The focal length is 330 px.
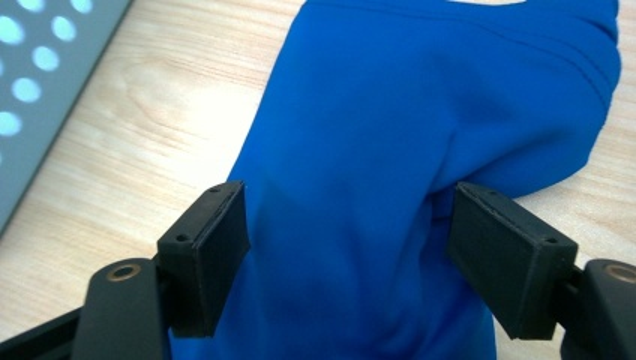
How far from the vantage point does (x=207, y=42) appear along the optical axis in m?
0.155

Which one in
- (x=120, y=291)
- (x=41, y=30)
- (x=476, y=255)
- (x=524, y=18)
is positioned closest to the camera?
(x=120, y=291)

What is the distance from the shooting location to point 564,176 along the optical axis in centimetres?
9.7

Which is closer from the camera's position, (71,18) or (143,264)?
(143,264)

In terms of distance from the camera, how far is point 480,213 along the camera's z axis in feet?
0.256

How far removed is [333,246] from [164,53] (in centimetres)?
13.0

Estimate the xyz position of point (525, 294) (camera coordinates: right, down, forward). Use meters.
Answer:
(0.042, 0.023, 0.065)

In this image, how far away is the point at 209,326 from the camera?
0.067m

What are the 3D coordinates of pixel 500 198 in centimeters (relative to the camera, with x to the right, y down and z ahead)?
(4.5, 0.5, 8.0)

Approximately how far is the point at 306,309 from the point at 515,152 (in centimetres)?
7.1

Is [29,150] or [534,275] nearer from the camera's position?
[534,275]

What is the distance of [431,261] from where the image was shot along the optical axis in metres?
0.093

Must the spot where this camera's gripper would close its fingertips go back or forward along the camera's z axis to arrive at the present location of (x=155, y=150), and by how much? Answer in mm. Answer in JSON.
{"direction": "forward", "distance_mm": 28}

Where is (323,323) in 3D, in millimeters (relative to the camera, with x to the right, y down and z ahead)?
(1, 37, 84)

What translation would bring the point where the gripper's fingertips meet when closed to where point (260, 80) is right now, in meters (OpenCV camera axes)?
(-0.035, -0.051, 0.034)

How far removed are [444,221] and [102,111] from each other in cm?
15.2

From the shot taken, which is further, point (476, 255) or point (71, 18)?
point (71, 18)

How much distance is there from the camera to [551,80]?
9.0 centimetres

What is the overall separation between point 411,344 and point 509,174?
0.178ft

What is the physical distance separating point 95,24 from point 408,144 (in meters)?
0.151

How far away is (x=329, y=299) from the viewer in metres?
0.084

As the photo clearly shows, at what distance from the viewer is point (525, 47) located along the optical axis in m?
0.093

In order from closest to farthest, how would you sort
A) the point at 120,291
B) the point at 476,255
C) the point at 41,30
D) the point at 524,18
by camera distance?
the point at 120,291, the point at 476,255, the point at 524,18, the point at 41,30

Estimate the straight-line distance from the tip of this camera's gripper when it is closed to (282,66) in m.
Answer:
0.052

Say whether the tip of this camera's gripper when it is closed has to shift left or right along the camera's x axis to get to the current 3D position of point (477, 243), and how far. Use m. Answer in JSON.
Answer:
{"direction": "right", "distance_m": 0.030}

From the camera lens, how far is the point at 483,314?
8.6cm
